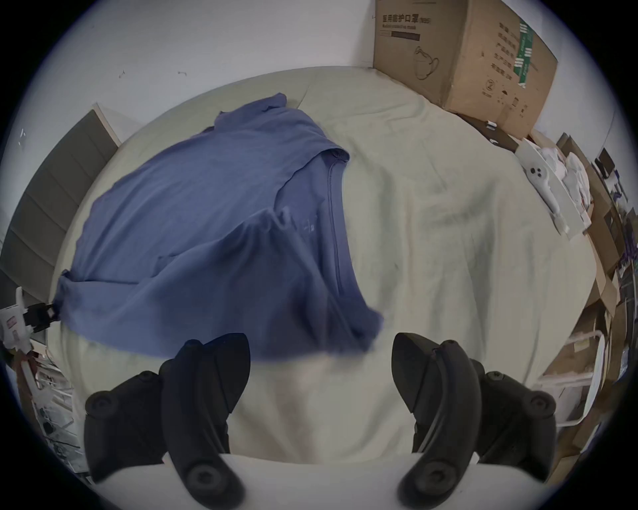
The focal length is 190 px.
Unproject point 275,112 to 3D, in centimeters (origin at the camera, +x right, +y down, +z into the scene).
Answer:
(-8.1, -26.8, 28.1)

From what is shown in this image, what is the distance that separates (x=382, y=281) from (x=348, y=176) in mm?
125

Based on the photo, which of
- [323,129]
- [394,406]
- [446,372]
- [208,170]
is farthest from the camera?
[323,129]

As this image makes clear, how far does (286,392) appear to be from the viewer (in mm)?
113

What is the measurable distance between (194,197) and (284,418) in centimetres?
26.2

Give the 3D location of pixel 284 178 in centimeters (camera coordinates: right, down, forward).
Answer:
(-4.0, -9.0, 20.6)

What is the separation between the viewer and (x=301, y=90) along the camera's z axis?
1.227ft

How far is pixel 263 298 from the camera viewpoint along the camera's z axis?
138 mm

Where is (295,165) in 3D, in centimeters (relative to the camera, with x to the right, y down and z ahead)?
(-2.8, -11.1, 21.4)

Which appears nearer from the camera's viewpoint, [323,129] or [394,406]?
[394,406]

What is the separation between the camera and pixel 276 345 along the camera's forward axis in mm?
127

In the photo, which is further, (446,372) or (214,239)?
(214,239)

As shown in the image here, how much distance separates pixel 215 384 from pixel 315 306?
0.088 metres

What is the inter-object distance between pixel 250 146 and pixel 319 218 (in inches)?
7.22

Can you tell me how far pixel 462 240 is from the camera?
162 millimetres

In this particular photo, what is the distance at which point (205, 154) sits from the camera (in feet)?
0.838

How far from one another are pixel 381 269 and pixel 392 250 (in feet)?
0.072

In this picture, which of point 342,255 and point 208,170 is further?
point 208,170

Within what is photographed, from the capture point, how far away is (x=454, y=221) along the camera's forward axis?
0.568 ft

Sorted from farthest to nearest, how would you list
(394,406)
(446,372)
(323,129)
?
1. (323,129)
2. (394,406)
3. (446,372)

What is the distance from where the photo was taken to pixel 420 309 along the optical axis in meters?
0.136

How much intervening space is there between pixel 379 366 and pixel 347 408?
4.0cm

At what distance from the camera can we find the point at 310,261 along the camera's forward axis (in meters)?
0.149
